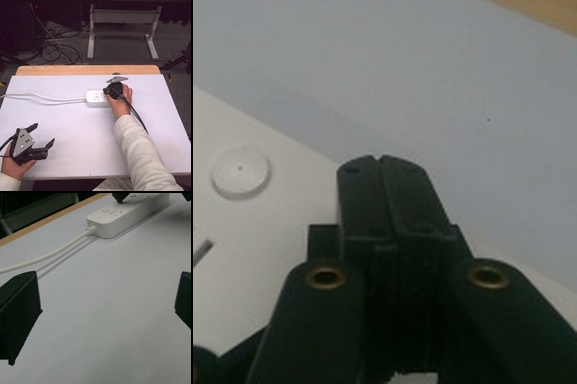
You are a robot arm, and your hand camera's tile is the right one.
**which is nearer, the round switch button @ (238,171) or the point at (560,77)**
The round switch button @ (238,171)

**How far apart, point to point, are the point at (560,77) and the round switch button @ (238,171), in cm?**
13.8 cm

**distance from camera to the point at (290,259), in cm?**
10.8 cm

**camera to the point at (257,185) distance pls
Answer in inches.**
4.5 in

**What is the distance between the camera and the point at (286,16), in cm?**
19.9 cm

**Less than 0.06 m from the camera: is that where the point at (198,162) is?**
No

